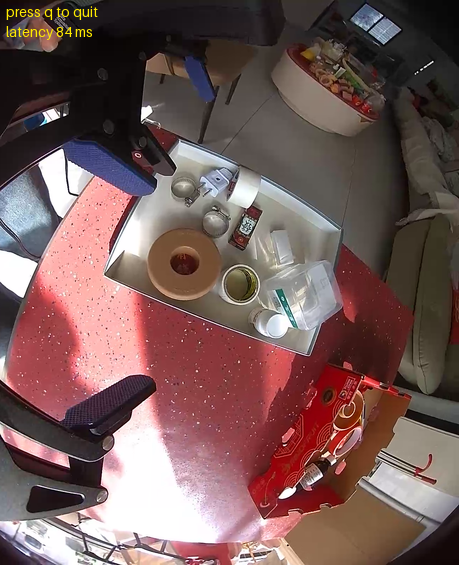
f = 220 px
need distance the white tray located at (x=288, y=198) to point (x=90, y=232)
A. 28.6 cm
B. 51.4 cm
A
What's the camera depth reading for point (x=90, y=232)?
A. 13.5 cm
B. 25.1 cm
B
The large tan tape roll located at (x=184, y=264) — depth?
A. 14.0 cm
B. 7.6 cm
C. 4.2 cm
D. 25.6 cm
D
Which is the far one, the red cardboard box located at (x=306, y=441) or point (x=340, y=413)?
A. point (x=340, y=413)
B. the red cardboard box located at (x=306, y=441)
A
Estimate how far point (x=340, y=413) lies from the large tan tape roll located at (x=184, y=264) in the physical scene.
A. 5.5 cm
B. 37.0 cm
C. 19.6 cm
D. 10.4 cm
B
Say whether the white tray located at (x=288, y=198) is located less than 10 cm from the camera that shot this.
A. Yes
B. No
B
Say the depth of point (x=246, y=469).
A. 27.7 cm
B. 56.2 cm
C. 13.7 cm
A
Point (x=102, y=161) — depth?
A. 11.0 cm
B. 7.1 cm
B
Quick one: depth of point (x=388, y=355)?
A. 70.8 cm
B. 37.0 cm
B
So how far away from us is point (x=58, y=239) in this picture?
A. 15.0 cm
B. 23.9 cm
B
